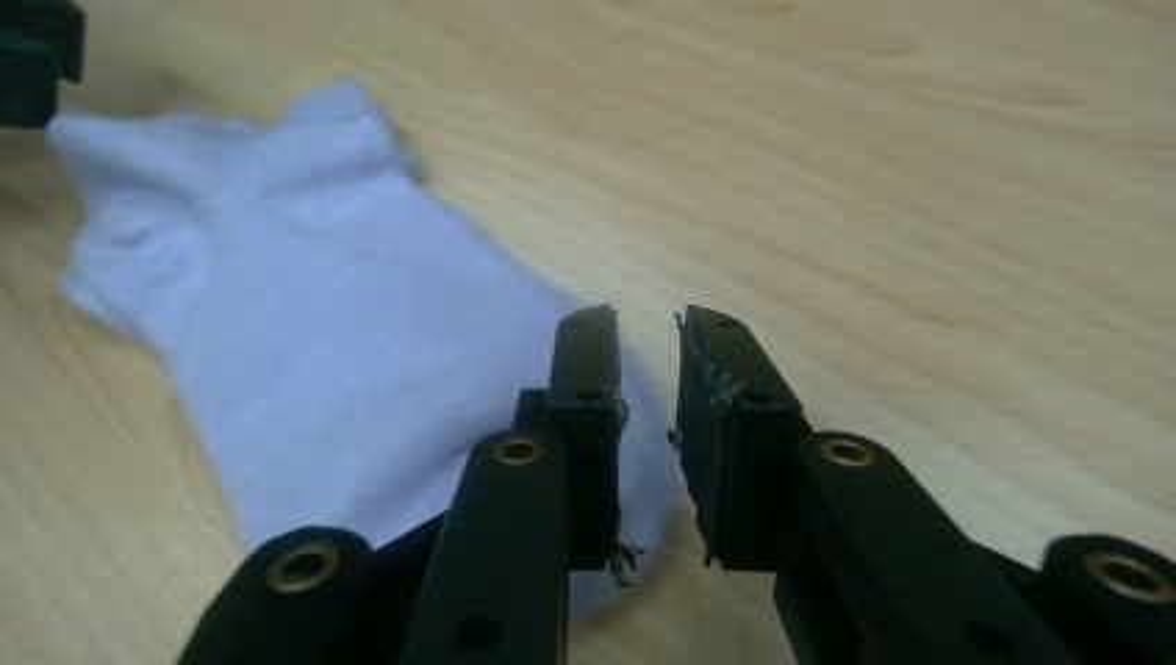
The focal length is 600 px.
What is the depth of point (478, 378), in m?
0.132
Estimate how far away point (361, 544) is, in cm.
6.3
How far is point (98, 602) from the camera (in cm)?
12.9
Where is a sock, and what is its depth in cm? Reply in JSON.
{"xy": [345, 325], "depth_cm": 14.9}
